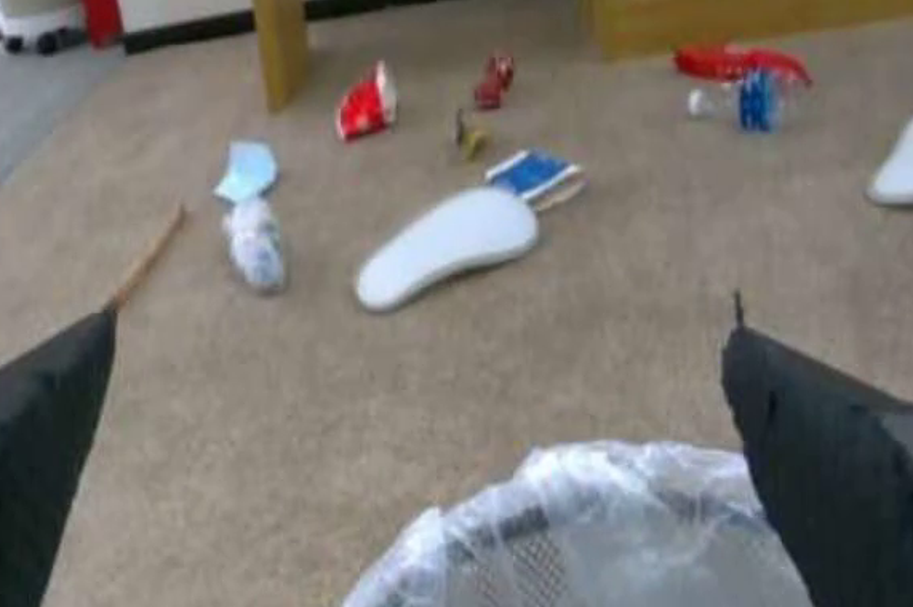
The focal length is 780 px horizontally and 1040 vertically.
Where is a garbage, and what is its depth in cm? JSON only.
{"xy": [368, 109], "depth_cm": 137.8}
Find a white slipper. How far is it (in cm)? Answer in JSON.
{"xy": [485, 226], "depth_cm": 98.1}
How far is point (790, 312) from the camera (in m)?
0.803
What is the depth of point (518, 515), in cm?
29.0
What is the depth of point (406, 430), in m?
0.772
